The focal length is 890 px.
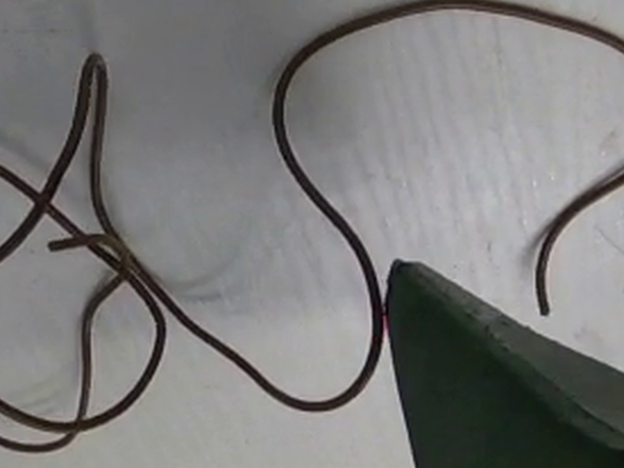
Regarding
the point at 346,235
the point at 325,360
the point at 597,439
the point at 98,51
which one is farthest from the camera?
the point at 325,360

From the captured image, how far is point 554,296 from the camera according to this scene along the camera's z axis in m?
0.189

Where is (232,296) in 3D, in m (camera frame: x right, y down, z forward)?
(-0.016, 0.013, 0.179)

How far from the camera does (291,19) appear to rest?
0.464 feet

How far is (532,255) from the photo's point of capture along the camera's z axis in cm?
18.1

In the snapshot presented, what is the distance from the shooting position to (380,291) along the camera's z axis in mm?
182

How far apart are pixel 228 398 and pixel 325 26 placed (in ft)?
0.297

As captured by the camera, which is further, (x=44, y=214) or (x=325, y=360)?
(x=325, y=360)

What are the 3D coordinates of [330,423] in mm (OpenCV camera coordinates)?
(3, 43, 208)

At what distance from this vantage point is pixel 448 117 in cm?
15.8

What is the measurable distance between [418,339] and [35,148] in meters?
0.071

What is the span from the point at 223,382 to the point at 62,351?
0.116ft

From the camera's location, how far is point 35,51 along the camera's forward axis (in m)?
0.138

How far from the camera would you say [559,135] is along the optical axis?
163 millimetres

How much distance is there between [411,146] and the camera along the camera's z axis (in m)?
0.161

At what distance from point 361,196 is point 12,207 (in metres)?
0.064

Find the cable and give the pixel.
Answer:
(291,173)

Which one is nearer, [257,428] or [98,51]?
[98,51]
